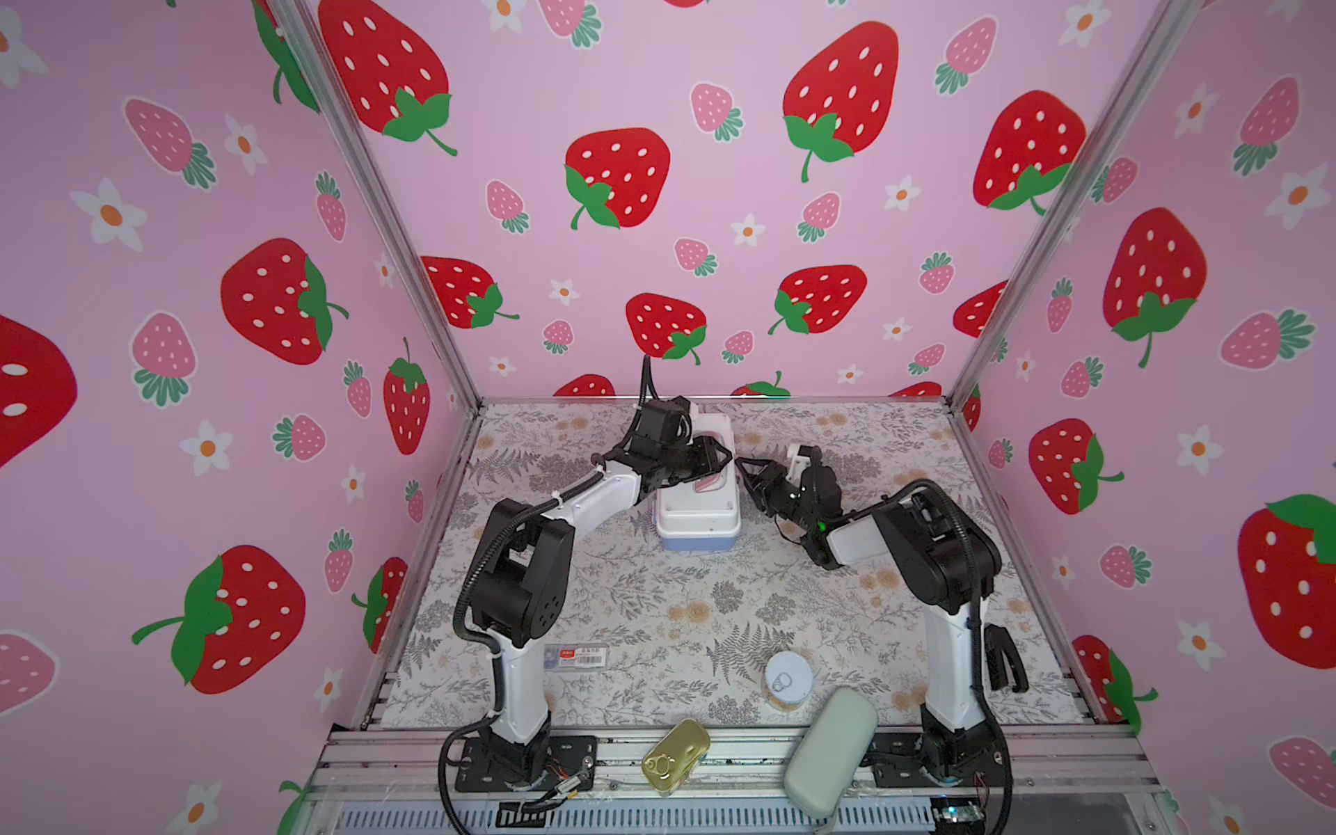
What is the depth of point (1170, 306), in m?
0.713
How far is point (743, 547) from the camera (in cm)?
98.9
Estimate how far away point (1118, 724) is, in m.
0.807
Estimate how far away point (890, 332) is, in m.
1.135
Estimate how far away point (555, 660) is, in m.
0.842
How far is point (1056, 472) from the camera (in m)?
0.933
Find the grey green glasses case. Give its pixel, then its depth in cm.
(826, 760), 73.0 cm
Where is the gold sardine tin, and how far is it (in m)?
(675, 757), 0.722 m
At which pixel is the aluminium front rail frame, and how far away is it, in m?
(371, 779), 0.751 m
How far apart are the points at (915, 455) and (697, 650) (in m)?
0.651
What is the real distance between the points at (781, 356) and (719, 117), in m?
0.511
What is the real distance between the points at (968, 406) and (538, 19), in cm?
115.7
